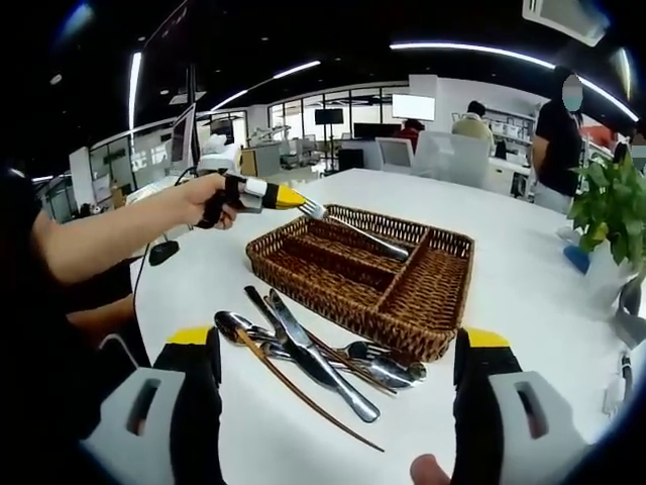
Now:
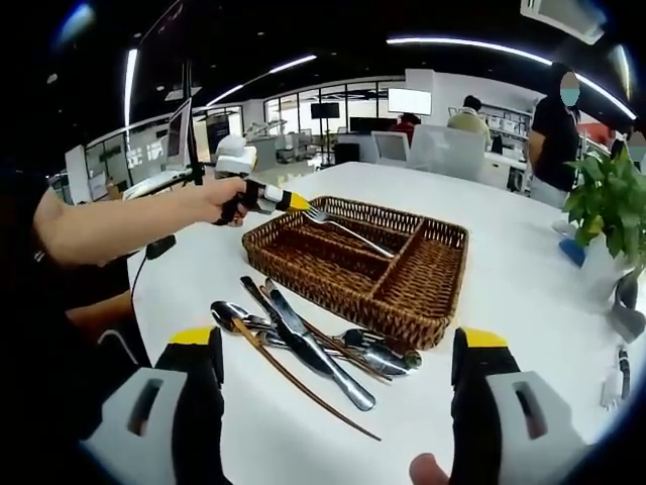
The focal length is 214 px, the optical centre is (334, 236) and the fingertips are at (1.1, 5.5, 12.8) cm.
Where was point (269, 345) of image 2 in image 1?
[273, 357]
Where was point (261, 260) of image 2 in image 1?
[266, 270]
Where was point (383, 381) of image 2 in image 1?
[387, 393]
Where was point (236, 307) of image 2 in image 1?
[240, 318]
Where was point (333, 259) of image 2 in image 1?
[338, 269]
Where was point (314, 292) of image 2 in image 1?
[319, 303]
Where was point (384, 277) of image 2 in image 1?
[389, 289]
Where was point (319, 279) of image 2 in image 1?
[324, 291]
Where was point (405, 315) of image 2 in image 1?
[410, 329]
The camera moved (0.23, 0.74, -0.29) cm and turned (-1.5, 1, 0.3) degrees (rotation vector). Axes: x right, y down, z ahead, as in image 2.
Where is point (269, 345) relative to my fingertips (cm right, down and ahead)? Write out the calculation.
Match in image 1: (273, 357)
Lens distortion: too large to triangulate
Estimated depth ≈ 22.8 cm
Right of the camera ≈ -7.9 cm
Down from the camera ≈ 13.4 cm
From the fingertips = (right, down, depth) - fingertips = (-7.9, 13.4, 22.8) - (1.1, 5.5, 12.8) = (-9.0, 7.9, 10.0) cm
Between the fingers? no
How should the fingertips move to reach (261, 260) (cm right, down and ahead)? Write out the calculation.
Match in image 1: (266, 270)
Lens distortion: small
With the camera's turn undone = (266, 270) rotated by (1.5, -1, -0.3) degrees = (262, 265)
Disparity in y = 265 - 260 = 5 px, too small to triangulate
Estimated depth ≈ 33.5 cm
Right of the camera ≈ -11.8 cm
Down from the camera ≈ 4.0 cm
From the fingertips = (right, down, depth) - fingertips = (-11.8, 4.0, 33.5) - (1.1, 5.5, 12.8) = (-12.9, -1.5, 20.7) cm
Between the fingers? no
